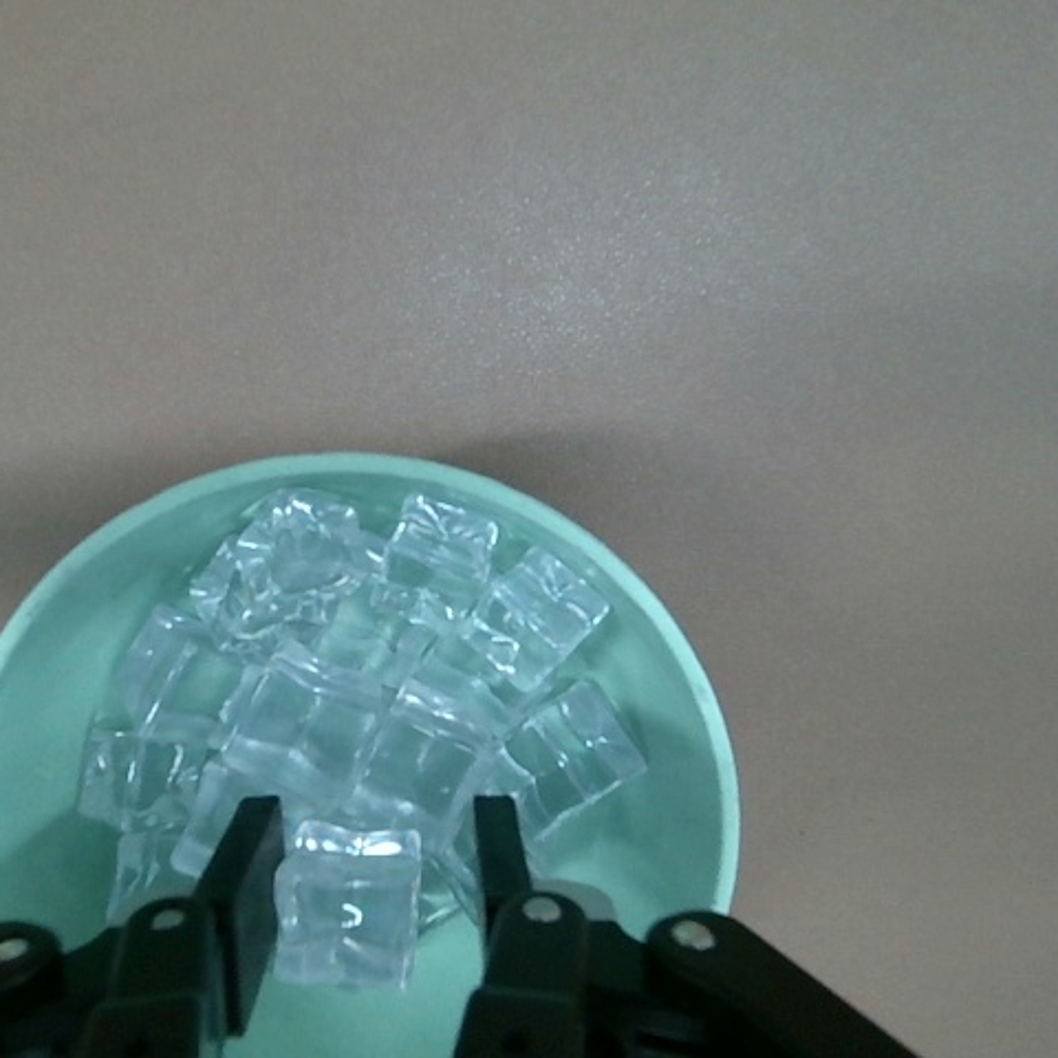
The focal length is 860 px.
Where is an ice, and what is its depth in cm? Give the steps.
Pixel: (347, 882)
Edge pixels: (339, 987), (352, 831)
Size in pixels = √((352 − 339)² + (987 − 831)²) = 157 px
Actual size ≈ 2.7 cm
Distance from the camera = focal length × actual size ÷ size in pixels = 860 × 2.7 ÷ 157 = 14.8 cm
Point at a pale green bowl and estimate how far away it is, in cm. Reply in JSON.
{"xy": [34, 860], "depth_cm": 15.8}
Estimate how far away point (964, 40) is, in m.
0.178
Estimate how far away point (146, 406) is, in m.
0.187
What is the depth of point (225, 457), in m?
0.189
